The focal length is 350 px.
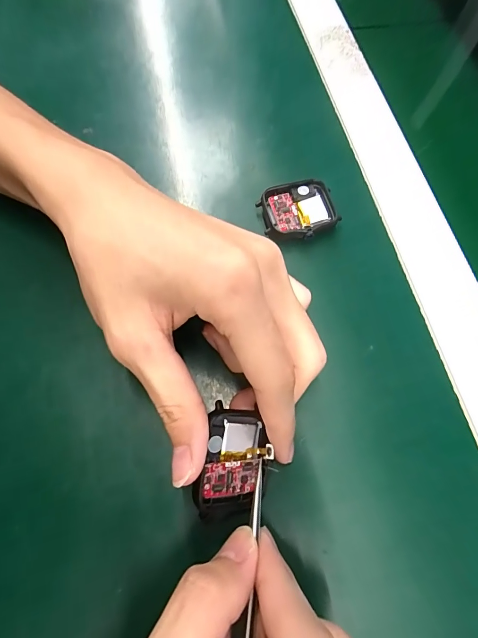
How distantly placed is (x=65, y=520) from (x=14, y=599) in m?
0.035

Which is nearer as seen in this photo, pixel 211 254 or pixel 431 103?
pixel 211 254

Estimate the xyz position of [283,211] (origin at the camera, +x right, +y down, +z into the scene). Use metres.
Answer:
(0.028, -0.067, 0.220)

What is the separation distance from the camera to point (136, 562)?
0.161m

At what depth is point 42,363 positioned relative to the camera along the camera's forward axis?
197 millimetres

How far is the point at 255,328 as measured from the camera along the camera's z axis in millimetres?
133

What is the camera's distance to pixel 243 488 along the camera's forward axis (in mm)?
162

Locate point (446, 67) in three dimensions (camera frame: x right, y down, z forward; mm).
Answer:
(420, -510, 709)

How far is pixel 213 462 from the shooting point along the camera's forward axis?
0.509 feet

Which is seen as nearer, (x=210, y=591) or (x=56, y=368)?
(x=210, y=591)

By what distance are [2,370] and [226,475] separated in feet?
0.448

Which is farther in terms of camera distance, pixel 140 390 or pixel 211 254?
pixel 140 390

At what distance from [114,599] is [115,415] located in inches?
3.15

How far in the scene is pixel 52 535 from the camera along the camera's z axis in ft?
0.545

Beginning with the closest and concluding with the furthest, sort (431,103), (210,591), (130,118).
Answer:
1. (210,591)
2. (130,118)
3. (431,103)

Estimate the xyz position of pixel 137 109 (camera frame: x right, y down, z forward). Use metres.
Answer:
(-0.076, -0.156, 0.261)

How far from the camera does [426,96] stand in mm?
770

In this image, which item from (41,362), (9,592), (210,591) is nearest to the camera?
(210,591)

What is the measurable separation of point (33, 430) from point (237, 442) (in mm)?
108

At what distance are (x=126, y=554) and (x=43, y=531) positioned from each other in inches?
1.64

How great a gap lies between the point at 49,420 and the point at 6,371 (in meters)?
0.039

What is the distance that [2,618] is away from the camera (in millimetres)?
152

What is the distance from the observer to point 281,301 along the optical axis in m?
0.151
